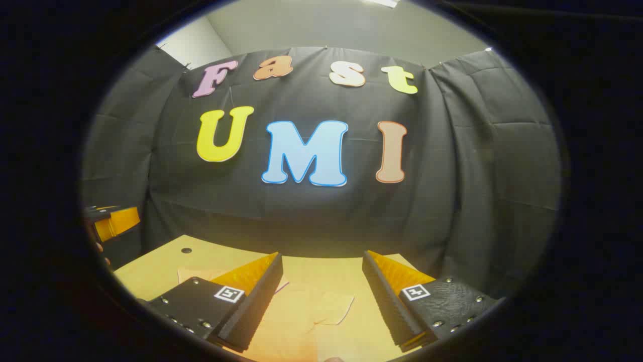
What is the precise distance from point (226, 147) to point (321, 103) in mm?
487

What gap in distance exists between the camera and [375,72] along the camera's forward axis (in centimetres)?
66.6

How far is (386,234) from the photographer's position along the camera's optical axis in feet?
2.12

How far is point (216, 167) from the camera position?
611 millimetres

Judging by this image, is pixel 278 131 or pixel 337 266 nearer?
pixel 337 266

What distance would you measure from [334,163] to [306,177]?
5.09 inches

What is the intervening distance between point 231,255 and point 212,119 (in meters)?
0.73

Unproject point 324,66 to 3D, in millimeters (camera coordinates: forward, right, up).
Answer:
(656, 12, 748)

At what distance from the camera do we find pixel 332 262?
0.58 m

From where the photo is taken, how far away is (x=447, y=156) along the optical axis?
24.28 inches

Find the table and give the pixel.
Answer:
(150, 266)

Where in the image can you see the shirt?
(301, 317)

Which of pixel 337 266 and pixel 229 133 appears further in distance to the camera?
pixel 229 133

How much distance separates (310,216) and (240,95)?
2.538 feet

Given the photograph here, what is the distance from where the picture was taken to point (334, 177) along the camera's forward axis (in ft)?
2.07

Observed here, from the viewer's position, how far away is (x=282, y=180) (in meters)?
0.63

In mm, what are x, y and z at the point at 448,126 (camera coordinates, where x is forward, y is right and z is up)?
(616, 689, 360)

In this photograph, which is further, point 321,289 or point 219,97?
point 219,97

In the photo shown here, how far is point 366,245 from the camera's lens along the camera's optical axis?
2.117 ft
